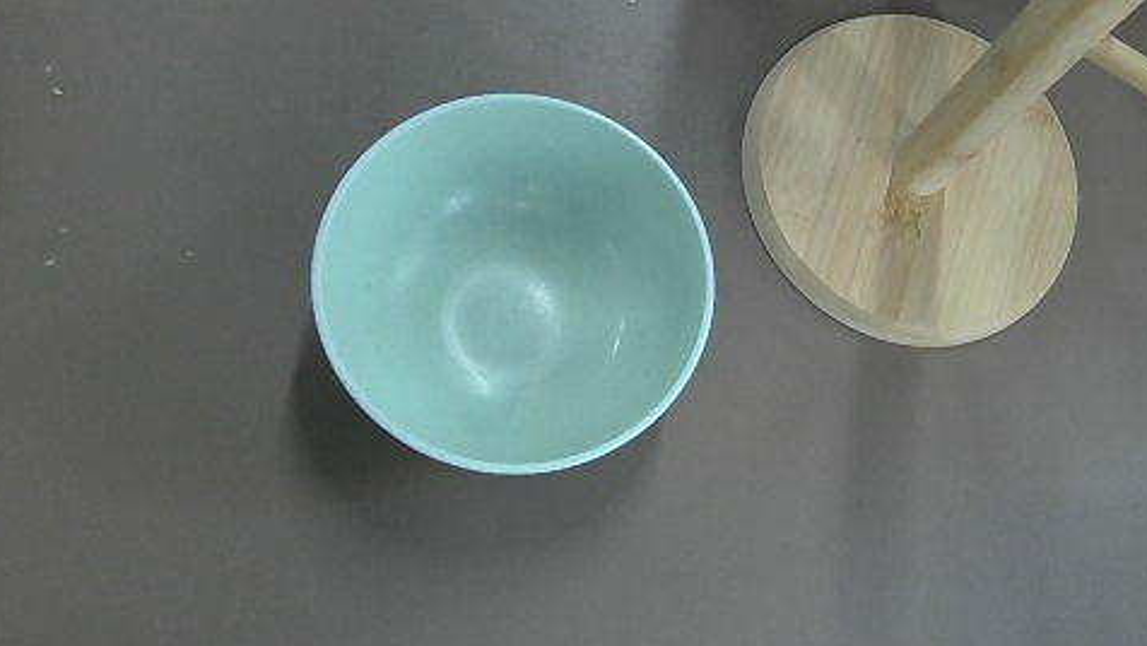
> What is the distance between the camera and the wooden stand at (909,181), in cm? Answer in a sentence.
From where the picture was taken, the wooden stand at (909,181) is about 45.8 centimetres away.
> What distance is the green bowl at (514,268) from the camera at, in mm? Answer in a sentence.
The estimated depth of the green bowl at (514,268) from the camera is 420 millimetres.
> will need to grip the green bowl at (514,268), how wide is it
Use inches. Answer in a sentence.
Measured across, the green bowl at (514,268) comes to 5.2 inches.
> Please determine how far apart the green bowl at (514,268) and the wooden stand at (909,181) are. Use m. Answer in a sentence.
The straight-line distance between the green bowl at (514,268) and the wooden stand at (909,181) is 0.165 metres.
